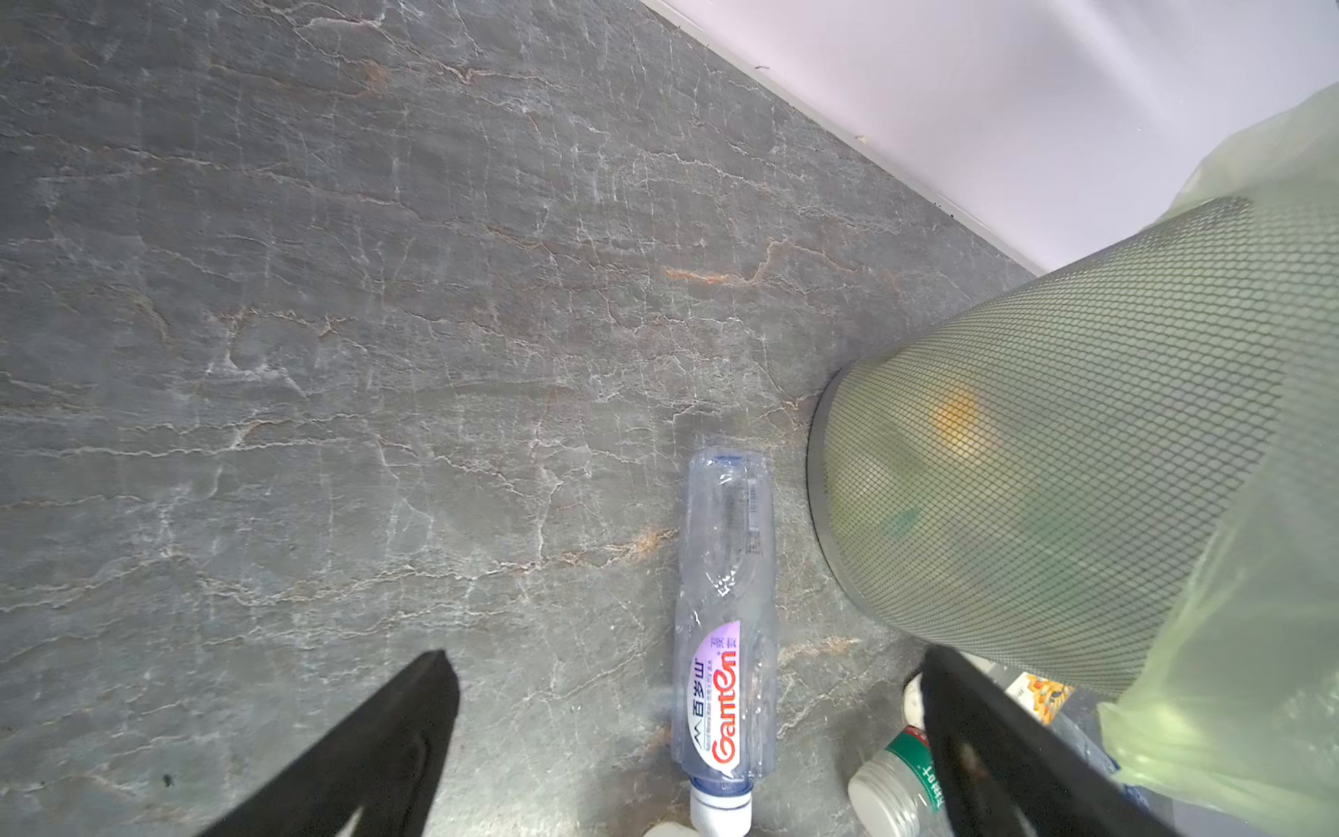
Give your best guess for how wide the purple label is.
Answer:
2.6 centimetres
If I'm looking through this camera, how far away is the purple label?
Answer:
23.4 centimetres
